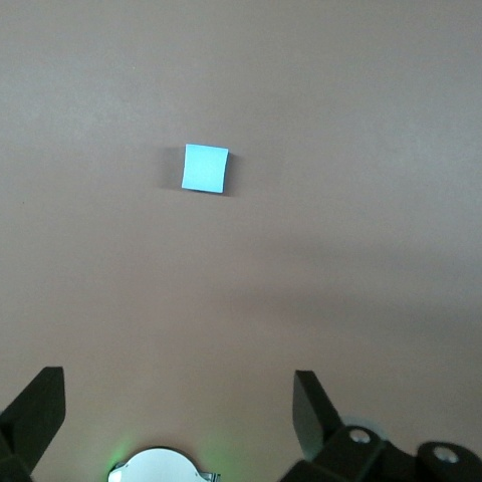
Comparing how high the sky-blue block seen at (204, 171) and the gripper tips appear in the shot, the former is higher.
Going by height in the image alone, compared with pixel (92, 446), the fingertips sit higher.
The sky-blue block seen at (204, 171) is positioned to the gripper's right.
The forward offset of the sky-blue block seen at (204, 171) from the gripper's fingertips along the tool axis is 402mm.
